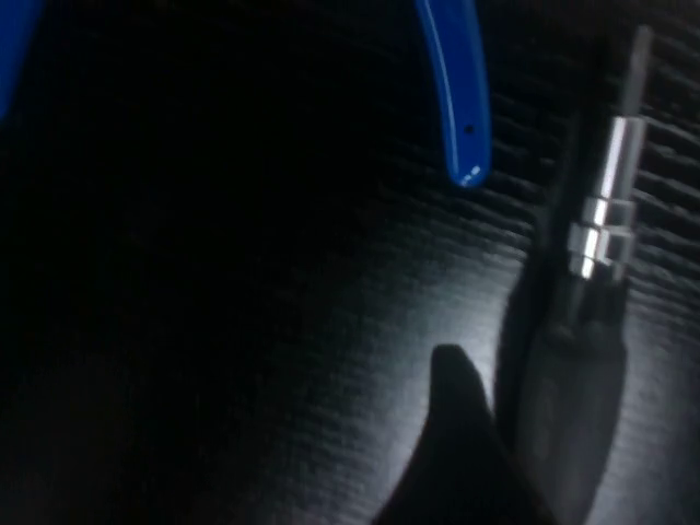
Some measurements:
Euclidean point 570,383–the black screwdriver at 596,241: 33 millimetres
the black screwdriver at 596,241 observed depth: 141 millimetres
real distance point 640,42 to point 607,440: 88 millimetres
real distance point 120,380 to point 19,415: 25 millimetres
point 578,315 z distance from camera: 146 millimetres
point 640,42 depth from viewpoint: 133 millimetres
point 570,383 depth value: 149 millimetres
